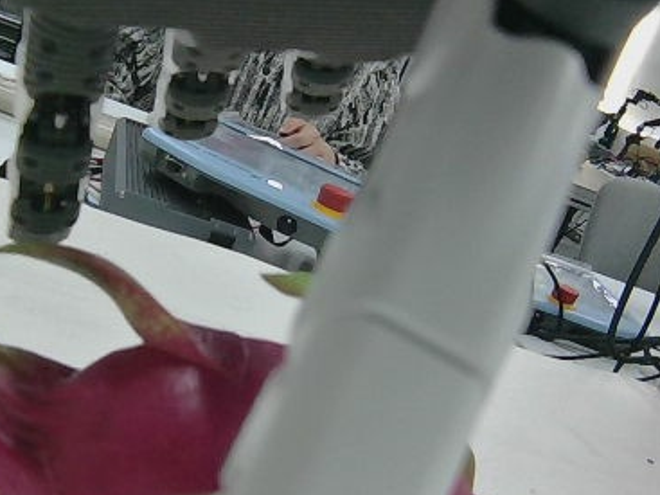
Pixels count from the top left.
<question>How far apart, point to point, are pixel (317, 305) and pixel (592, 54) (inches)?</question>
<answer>About 1.2 inches apart.</answer>
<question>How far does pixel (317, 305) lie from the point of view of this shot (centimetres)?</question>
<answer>Roughly 6.8 centimetres from the viewpoint.</answer>
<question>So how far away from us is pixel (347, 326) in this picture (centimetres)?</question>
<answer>6.4 centimetres.</answer>
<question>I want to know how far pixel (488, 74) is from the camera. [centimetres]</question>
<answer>6.7 centimetres.</answer>
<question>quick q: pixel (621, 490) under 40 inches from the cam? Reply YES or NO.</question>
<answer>YES.</answer>
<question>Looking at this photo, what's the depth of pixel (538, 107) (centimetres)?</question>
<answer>About 6.7 centimetres.</answer>
